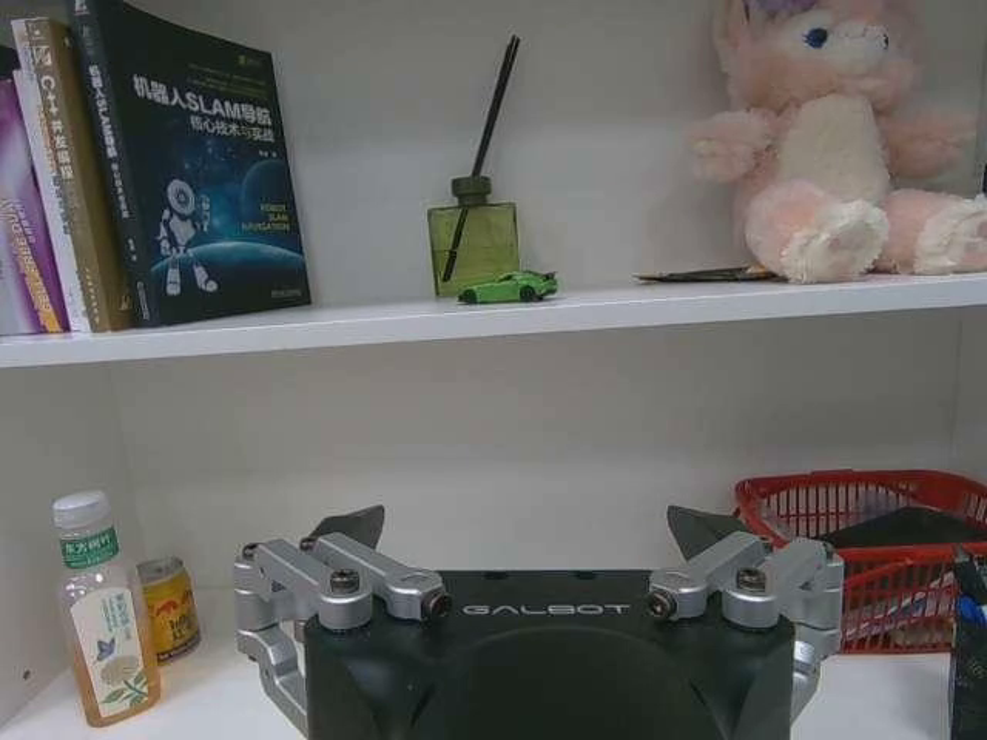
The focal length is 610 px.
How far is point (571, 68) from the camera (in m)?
0.613
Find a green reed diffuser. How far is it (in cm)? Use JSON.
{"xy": [474, 238], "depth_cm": 61.5}
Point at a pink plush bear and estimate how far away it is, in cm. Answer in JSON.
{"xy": [841, 139], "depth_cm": 50.8}
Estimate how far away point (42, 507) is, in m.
0.599
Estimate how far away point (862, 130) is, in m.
0.511
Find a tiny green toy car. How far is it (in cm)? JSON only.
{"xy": [508, 287], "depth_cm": 47.4}
